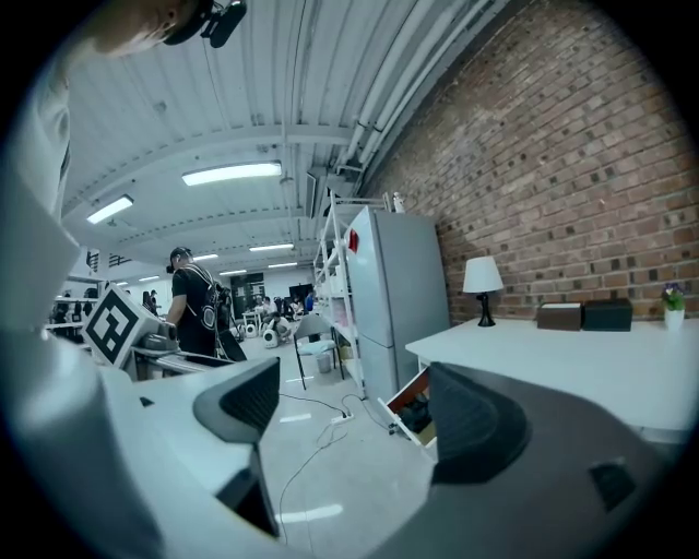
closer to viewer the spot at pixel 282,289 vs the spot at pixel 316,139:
The spot at pixel 316,139
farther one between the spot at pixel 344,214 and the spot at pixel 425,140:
The spot at pixel 344,214
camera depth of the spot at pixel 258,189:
2.35 metres
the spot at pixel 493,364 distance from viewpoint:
0.41 metres
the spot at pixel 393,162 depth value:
1.57 metres
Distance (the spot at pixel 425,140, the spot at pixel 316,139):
1.17 metres
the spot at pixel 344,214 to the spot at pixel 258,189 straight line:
1.83 metres
